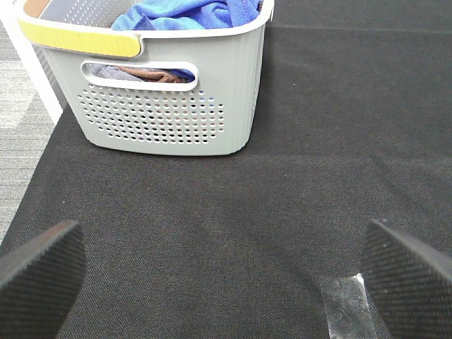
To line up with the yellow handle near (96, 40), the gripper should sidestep left.
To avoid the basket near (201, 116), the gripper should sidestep right.
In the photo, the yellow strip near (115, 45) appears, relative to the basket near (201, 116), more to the left.
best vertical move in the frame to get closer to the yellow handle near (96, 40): up
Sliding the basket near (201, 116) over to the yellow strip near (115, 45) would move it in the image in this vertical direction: up.
